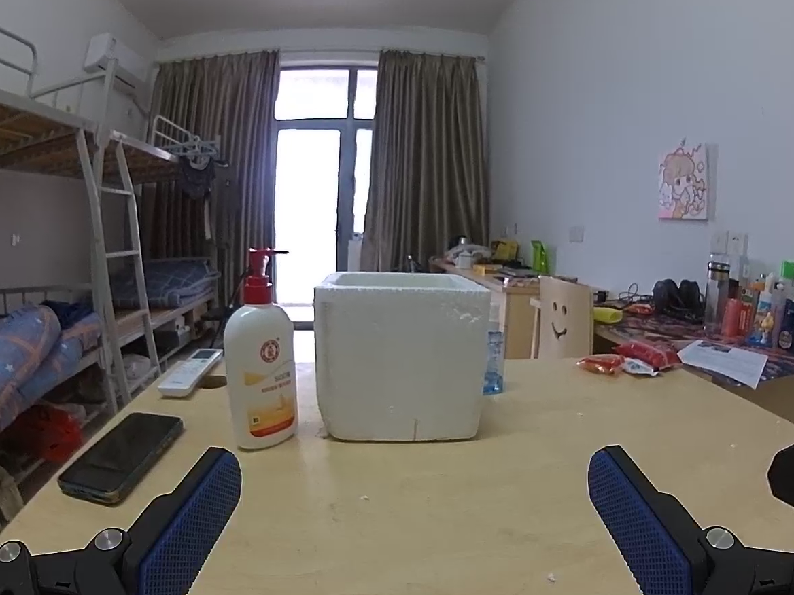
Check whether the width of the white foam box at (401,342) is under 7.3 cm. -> No.
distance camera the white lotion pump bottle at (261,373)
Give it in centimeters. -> 38.3 cm.
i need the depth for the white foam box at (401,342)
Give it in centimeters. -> 40.8 cm.
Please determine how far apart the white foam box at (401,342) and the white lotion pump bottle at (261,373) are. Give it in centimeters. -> 14.0 cm.
